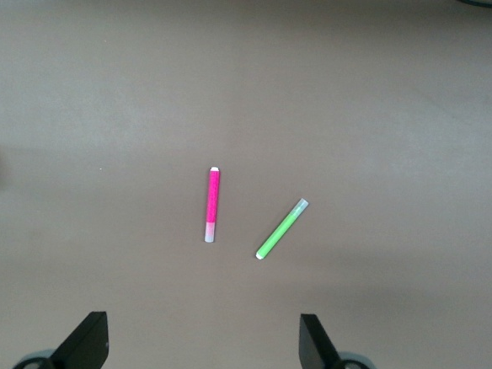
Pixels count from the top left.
**Align with the green pen seen at 291,218: left or right? Answer in a sentence.**
To line up with the green pen seen at 291,218, the gripper must shift right.

**How far forward along the gripper's pointing direction does the green pen seen at 291,218 sit relative to the gripper's fingertips, in millimetres? Answer in a sentence.**
Along where the gripper points, the separation between its tips and the green pen seen at 291,218 is 415 mm.

**How far away along the pointing direction is the slim magenta pink marker pen seen at 214,172 from the gripper fingertips, in millimetres? Answer in a sentence.**
The gripper's remaining advance to be level with the slim magenta pink marker pen seen at 214,172 is 420 mm.

**In the wrist camera, up or down from the end effector centerline, how far is the slim magenta pink marker pen seen at 214,172, in millimetres? Answer in a sentence.**
In the wrist camera image, the vertical offset of the slim magenta pink marker pen seen at 214,172 from the gripper's pointing line is 66 mm up.

